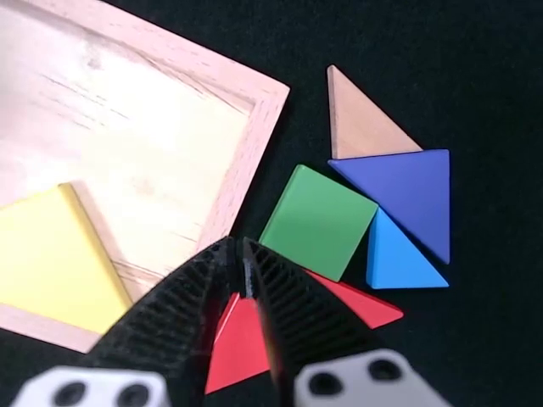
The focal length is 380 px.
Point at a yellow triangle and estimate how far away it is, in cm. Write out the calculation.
Position in the image: (59, 275)
Edge pixels: (15, 204), (78, 326)
Apparent span = √((78 - 15)² + (326 - 204)²) = 137 px
Physical span ≈ 5.1 cm
Distance from the camera = focal length · physical span / apparent span = 380 · 5.1 / 137 = 14.1 cm
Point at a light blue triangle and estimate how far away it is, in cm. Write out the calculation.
Position in the image: (396, 264)
Edge pixels: (371, 285), (414, 246)
Apparent span = √((414 - 371)² + (285 - 246)²) = 58 px
Physical span ≈ 2.4 cm
Distance from the camera = focal length · physical span / apparent span = 380 · 2.4 / 58 = 15.7 cm
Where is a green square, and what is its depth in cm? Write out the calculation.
Position in the image: (317, 225)
Edge pixels: (278, 202), (357, 244)
Apparent span = √((357 - 278)² + (244 - 202)²) = 89 px
Physical span ≈ 3.7 cm
Distance from the camera = focal length · physical span / apparent span = 380 · 3.7 / 89 = 15.8 cm
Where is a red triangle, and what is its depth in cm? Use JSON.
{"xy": [374, 311], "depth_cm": 16.3}
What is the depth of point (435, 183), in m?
0.160
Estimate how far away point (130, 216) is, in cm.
15.0
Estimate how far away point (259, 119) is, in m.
0.147
